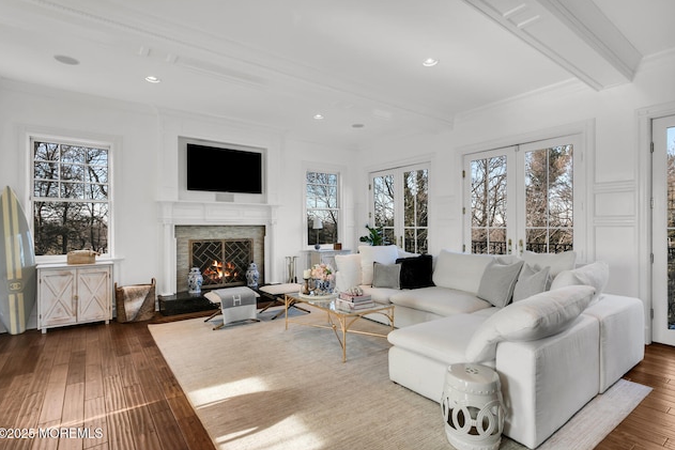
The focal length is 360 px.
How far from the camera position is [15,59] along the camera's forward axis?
3449 millimetres

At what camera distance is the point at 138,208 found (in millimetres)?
4875

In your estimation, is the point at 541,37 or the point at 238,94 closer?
the point at 541,37

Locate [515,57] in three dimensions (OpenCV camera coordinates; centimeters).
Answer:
(169, -159, 345)

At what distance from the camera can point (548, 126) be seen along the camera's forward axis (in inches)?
169

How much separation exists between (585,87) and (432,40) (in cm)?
206

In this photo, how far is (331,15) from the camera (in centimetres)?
273

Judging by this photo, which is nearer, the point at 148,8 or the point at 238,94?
the point at 148,8

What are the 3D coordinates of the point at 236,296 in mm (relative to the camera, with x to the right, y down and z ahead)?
(-1187, 847, 4273)

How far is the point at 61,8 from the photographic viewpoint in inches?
96.5

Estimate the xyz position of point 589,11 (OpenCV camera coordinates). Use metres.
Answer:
(1.88, -1.59, 2.70)

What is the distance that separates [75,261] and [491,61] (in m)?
5.06

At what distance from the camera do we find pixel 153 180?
4.99 metres

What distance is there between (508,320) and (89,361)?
3418 mm

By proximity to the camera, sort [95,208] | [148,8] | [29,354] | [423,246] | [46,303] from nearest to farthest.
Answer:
[148,8], [29,354], [46,303], [95,208], [423,246]

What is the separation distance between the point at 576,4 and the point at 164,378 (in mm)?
4120

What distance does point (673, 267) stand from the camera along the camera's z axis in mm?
3519

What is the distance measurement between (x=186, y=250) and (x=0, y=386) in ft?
9.03

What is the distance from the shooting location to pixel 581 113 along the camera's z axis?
158 inches

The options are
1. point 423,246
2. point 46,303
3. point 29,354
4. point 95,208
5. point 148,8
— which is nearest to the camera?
point 148,8

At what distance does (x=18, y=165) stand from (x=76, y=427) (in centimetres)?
346

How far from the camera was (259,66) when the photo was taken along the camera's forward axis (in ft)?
10.9
